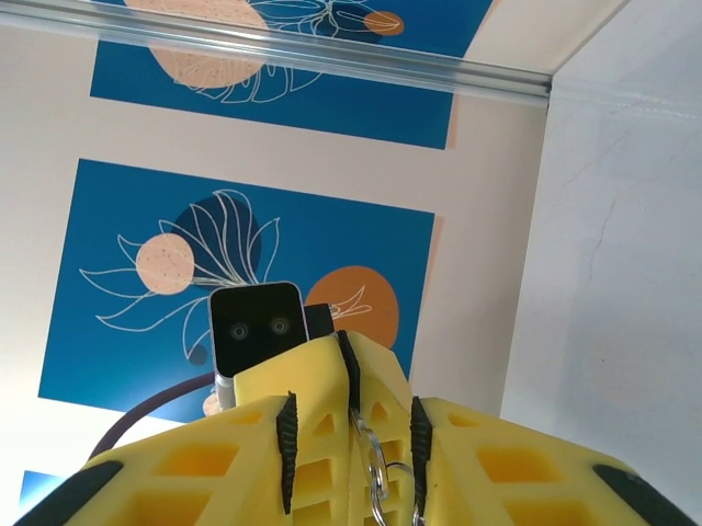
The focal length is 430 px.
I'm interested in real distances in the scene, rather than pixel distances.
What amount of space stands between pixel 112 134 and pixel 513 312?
739 mm

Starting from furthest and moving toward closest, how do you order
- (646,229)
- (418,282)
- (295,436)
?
(418,282), (646,229), (295,436)

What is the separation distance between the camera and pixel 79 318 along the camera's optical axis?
71.7 cm

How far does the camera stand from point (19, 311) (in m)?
0.719

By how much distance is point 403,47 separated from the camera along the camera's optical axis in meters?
0.685

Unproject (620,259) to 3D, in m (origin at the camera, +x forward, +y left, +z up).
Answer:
(0.401, -0.255, 0.004)

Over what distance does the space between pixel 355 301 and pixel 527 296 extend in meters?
0.265

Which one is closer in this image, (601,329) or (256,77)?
(601,329)

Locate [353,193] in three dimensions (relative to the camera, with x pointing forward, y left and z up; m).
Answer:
(0.721, -0.008, 0.116)

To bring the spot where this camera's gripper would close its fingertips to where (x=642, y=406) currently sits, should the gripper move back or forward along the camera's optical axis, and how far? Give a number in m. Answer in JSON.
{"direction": "forward", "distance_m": 0.246}

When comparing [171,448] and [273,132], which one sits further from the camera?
[273,132]

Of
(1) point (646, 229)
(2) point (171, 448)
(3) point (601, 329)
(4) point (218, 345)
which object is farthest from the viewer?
(3) point (601, 329)

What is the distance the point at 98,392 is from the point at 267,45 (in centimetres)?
64.5

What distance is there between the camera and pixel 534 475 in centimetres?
6.6

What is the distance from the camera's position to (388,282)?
717 mm

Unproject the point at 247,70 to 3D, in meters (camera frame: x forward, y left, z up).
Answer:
(0.726, 0.172, 0.326)

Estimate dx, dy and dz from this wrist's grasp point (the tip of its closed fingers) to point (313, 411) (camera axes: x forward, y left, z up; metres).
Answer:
(0.003, 0.009, 0.000)

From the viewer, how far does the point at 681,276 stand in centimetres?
32.1

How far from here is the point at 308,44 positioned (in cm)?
70.2

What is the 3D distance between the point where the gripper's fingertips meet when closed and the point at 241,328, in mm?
109

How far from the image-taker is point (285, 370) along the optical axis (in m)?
0.108

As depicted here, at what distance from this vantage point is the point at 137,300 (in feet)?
2.354

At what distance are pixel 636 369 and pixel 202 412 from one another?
580mm

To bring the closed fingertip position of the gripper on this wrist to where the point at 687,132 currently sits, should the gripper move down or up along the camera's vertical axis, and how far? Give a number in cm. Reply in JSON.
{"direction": "up", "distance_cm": 13.9}

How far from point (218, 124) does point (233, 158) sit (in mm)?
63

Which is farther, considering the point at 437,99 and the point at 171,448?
the point at 437,99

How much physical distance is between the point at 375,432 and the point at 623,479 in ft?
0.183
